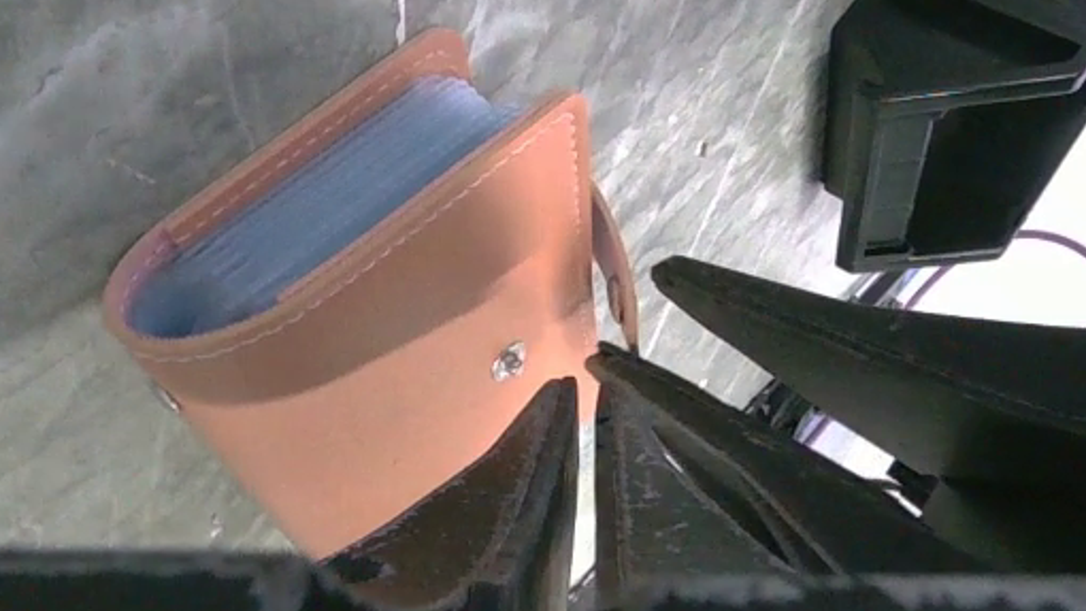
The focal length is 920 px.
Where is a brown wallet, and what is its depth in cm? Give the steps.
Location: (346, 392)
Edge pixels: (207, 440), (589, 162)
Size in pixels = √((589 - 207)² + (440 - 162)²) = 472 px
Real size ≈ 7.4 cm
Depth = focal length · real size / size in pixels = 920 · 7.4 / 472 = 14.4 cm
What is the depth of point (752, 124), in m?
0.299
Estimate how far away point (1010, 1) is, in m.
0.293
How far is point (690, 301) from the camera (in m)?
0.186
